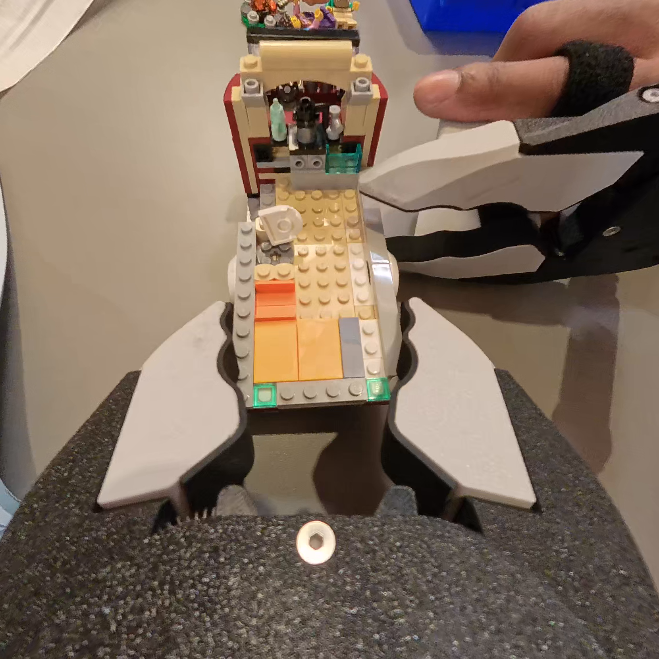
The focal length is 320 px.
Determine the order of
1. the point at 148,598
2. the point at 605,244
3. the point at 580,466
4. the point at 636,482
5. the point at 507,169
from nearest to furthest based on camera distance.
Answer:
1. the point at 148,598
2. the point at 580,466
3. the point at 507,169
4. the point at 605,244
5. the point at 636,482

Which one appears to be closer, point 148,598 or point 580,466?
point 148,598

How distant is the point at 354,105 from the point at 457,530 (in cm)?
13.6

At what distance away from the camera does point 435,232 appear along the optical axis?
167 millimetres

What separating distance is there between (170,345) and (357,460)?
0.103 m

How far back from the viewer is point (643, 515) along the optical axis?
0.582 feet

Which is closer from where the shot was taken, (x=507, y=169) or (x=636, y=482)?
(x=507, y=169)

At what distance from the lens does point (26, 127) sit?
165mm

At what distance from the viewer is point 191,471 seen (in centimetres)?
6.3

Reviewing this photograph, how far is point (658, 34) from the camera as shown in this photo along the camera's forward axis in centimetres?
11.2

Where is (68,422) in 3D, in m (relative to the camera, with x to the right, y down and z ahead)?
(-0.112, 0.040, 0.133)

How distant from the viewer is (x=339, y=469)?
0.152 m

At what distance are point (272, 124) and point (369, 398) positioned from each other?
0.114 m

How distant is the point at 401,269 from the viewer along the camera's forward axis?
17.3 centimetres

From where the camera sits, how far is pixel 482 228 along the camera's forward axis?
16.3 cm

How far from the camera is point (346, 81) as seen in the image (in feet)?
0.384

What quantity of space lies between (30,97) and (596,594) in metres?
0.292

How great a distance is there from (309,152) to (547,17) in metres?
0.097

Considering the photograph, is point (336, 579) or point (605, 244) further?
point (605, 244)

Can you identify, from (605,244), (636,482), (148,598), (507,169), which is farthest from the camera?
(636,482)

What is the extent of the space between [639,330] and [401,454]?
23.1 cm

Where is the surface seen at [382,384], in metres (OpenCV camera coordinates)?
(0.018, 0.020, 0.117)

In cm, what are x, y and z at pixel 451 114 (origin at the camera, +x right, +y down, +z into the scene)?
(4.6, -8.2, 12.3)
